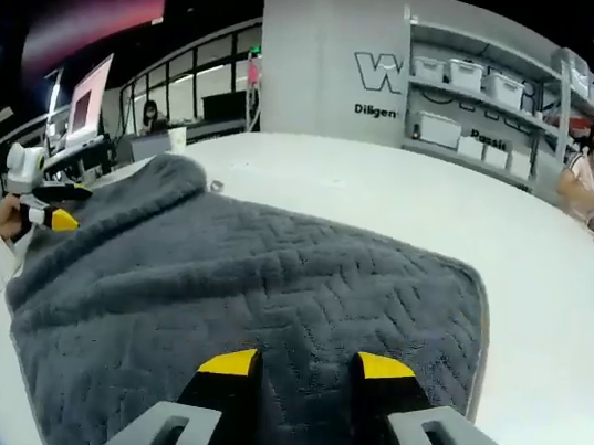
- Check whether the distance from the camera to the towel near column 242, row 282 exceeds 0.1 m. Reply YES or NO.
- YES
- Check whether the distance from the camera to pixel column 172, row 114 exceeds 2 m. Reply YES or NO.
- YES
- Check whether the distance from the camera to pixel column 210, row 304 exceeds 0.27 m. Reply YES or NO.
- NO
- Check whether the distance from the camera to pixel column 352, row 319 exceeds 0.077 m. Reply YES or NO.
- YES
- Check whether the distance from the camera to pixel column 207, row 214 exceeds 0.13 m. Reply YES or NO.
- YES
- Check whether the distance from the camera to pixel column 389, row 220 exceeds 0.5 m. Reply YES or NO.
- NO
